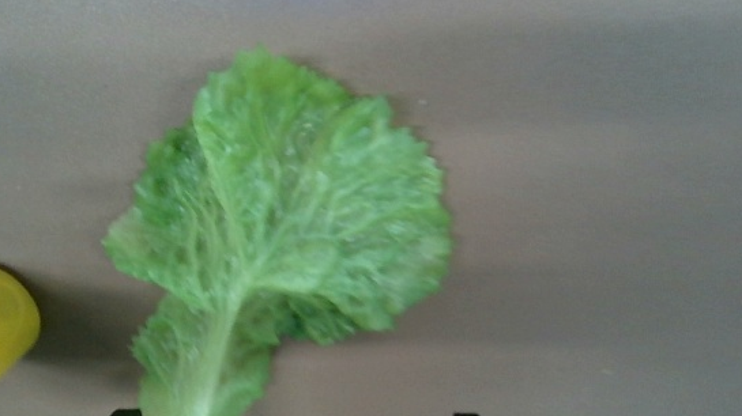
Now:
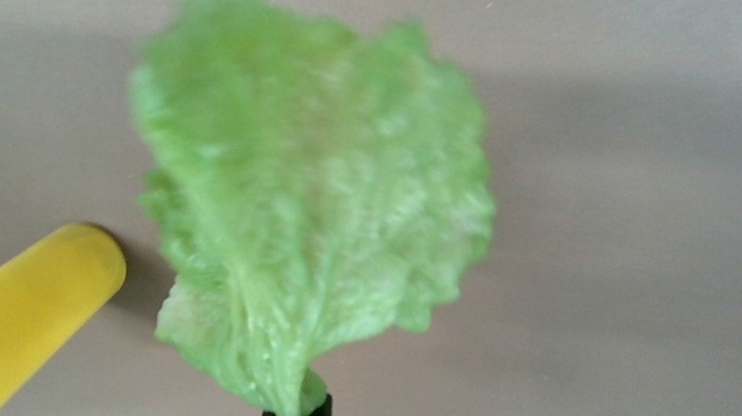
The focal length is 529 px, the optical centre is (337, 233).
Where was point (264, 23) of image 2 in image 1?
moved
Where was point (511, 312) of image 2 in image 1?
[547, 298]
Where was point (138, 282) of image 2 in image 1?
[57, 327]
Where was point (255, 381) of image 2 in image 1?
moved
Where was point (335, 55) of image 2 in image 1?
moved
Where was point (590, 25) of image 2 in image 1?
out of view
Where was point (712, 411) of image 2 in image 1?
out of view
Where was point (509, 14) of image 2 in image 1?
out of view
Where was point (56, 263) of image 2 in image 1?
out of view
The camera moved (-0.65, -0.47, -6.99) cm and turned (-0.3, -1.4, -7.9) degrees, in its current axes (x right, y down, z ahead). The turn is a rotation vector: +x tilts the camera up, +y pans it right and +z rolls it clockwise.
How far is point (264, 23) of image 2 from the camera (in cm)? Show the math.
In image 1: it moved, so can't triangulate
Depth: about 13.3 cm
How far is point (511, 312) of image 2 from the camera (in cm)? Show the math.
In image 1: (547, 298)
Lens distortion: small
Corrected for the turn = (547, 298) rotated by (0.3, 1.4, 7.9) degrees = (551, 325)
Parallax in x = 551 - 511 = 40 px
Pixels from centre = 551 - 337 = 214 px
Depth = (focal length * move right - pixels from centre * move ahead) / parallax = (529 * (-0.65) - 214 * (-6.99)) / 40 = (-343.85 - (-1495.86)) / 40 = 1152.01 / 40 = 28.8 cm
